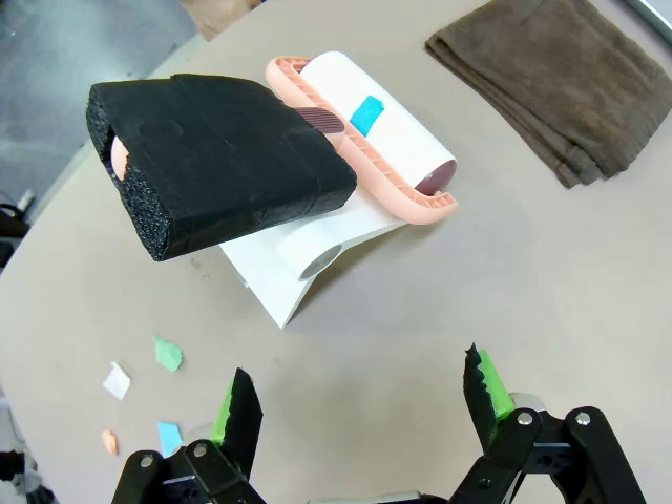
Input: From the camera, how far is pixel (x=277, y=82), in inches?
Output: The camera is separated from pixel (x=277, y=82) by 7.6 in.
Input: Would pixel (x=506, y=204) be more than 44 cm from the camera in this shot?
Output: no
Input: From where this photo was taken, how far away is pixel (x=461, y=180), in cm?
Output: The depth of pixel (x=461, y=180) is 24.1 cm.
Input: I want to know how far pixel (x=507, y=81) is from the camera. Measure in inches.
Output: From the lens, pixel (x=507, y=81) is about 9.2 in away.
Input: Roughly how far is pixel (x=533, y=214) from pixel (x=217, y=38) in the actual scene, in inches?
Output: Between pixel (x=533, y=214) and pixel (x=217, y=38), the distance is 11.8 in.
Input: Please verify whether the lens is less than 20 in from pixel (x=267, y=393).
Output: yes
